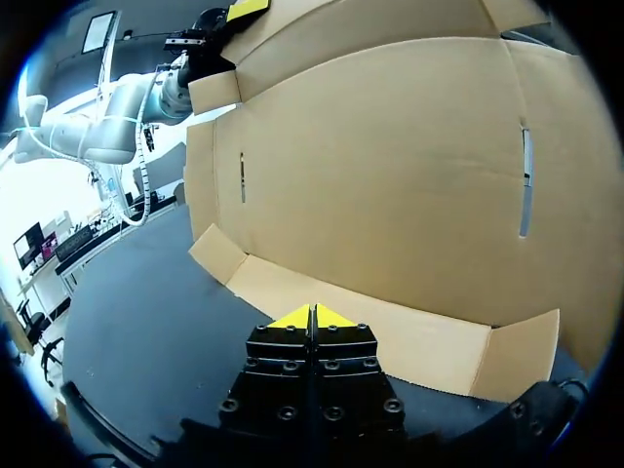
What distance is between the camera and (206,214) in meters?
0.223

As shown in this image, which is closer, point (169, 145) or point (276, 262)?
point (276, 262)

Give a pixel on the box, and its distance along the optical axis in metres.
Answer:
(390, 175), 0.102 metres

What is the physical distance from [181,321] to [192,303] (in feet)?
0.066

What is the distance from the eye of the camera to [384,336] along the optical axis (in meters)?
0.093

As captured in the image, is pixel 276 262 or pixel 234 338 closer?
pixel 234 338

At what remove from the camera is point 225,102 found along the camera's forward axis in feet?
0.506

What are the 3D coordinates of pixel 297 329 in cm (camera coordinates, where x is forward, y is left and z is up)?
(8.6, 0.7, -4.3)

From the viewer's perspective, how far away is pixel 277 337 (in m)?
0.077

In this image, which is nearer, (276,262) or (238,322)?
(238,322)

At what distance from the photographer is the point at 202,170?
0.679 ft

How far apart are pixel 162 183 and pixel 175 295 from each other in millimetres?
2964

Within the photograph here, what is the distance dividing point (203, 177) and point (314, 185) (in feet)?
0.506

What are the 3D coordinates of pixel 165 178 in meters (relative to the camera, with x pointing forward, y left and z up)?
(2.254, 2.090, 0.780)

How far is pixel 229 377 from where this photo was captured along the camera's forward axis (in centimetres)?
8.1

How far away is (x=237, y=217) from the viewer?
203 millimetres

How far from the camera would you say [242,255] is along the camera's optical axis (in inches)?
7.54

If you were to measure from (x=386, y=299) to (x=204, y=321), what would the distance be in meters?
0.125
